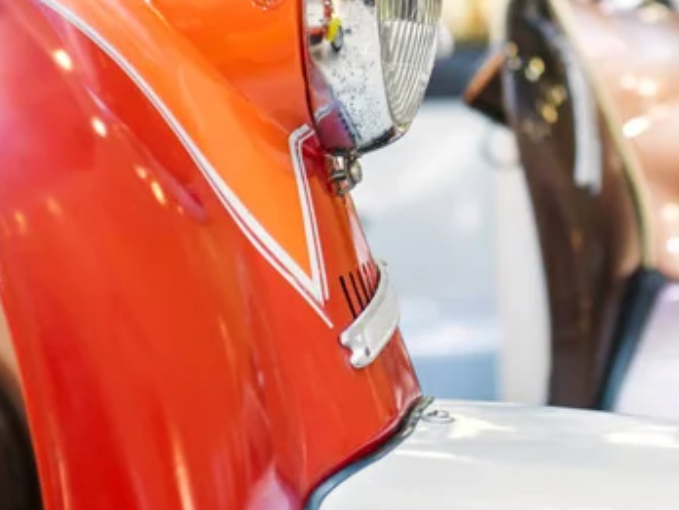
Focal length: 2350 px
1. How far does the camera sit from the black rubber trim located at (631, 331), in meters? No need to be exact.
about 1.71 m
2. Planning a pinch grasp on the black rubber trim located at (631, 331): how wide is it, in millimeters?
about 17 mm
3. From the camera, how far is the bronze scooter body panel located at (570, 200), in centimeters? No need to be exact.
about 172 cm
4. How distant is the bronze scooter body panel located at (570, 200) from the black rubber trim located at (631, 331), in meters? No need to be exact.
about 0.11 m
